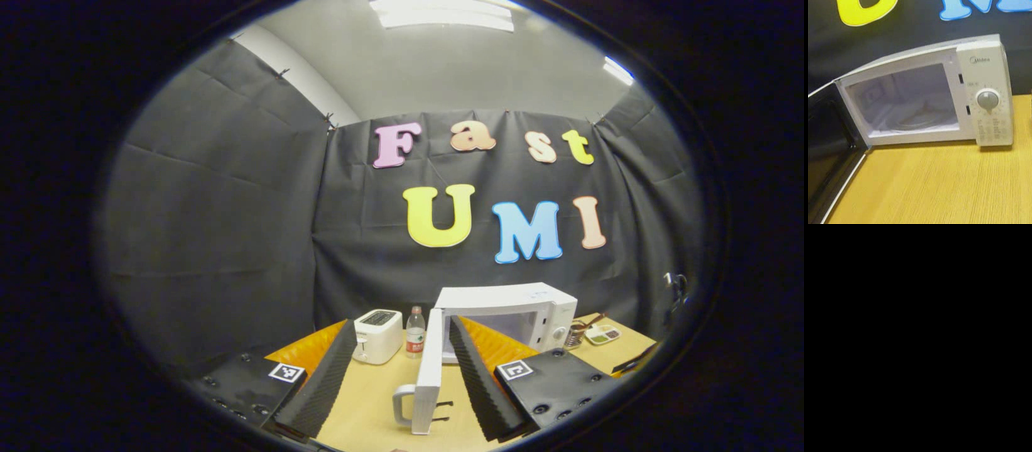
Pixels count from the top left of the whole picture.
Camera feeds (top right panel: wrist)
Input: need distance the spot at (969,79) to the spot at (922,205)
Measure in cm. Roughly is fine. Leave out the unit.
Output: 27
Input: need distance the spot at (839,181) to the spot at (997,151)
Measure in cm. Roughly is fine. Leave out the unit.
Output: 36
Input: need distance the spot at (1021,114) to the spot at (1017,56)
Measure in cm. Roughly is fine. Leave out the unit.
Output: 26
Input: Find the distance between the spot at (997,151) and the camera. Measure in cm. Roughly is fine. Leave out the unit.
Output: 41
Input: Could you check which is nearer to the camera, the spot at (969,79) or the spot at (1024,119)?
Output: spot at (969,79)
